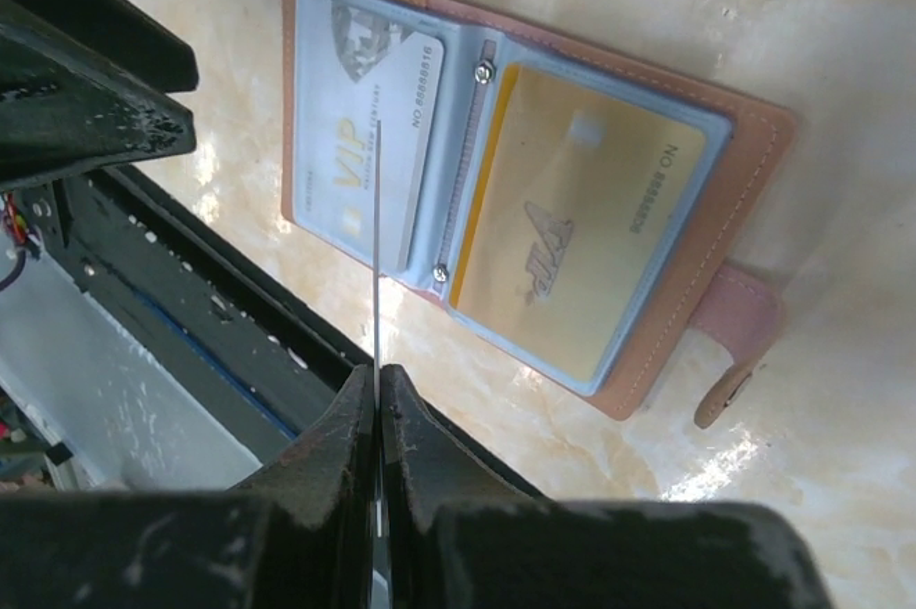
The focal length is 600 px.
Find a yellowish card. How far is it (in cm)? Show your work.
Position in the image: (589, 161)
Opposite edges: (475, 195), (650, 259)
Apparent size = sqrt((650 - 475)^2 + (259 - 195)^2) = 186 px
Actual size: about 5.3 cm
Depth = focal length * actual size / apparent size = 600 * 5.3 / 186 = 17.1 cm
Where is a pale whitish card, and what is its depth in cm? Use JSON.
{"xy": [369, 61], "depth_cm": 18.7}
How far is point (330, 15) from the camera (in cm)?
18.8
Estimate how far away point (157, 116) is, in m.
0.162
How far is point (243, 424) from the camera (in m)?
0.381
